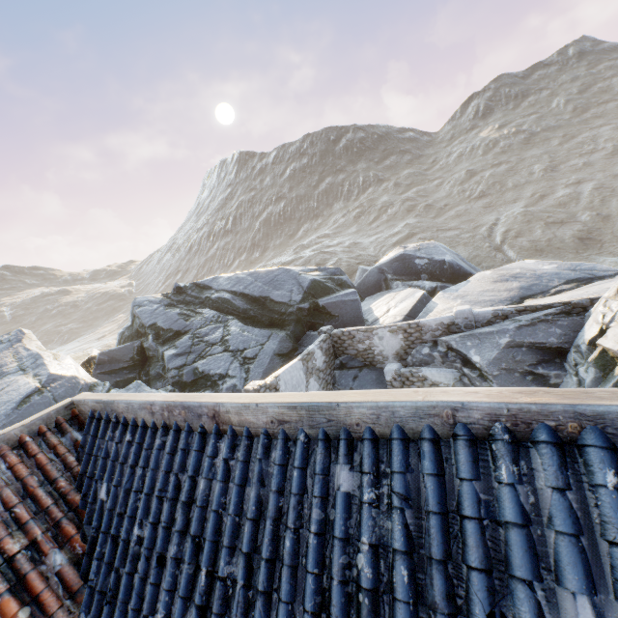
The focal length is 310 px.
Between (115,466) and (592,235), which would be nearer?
(115,466)

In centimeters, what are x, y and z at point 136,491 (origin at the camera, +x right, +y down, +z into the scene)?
(-167, 176, 299)

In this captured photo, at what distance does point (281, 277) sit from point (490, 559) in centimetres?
1913

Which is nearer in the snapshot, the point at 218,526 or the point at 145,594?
the point at 218,526

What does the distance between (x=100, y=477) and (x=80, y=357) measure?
20.0 m

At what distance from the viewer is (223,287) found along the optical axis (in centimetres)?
1970

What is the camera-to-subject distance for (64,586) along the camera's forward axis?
2.90m

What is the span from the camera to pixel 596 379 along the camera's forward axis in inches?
369

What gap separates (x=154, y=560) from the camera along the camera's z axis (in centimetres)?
262

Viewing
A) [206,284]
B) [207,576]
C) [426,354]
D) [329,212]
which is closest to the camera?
[207,576]

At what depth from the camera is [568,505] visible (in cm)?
139

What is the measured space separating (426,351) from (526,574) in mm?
12923

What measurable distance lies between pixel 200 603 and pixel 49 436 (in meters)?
2.89

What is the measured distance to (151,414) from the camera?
327 centimetres

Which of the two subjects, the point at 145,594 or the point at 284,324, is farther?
the point at 284,324

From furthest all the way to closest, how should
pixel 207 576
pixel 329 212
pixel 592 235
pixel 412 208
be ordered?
pixel 329 212, pixel 412 208, pixel 592 235, pixel 207 576

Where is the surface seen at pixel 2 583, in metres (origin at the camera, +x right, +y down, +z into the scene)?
(-2.71, 2.43, 2.74)

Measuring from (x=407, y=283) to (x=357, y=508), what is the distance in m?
20.7

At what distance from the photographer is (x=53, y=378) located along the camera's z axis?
1405 centimetres

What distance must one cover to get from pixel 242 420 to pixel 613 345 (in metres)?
11.1

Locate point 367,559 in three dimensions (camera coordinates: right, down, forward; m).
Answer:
(0.33, 1.40, 1.73)

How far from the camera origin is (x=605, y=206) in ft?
115

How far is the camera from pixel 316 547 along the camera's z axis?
1911 mm
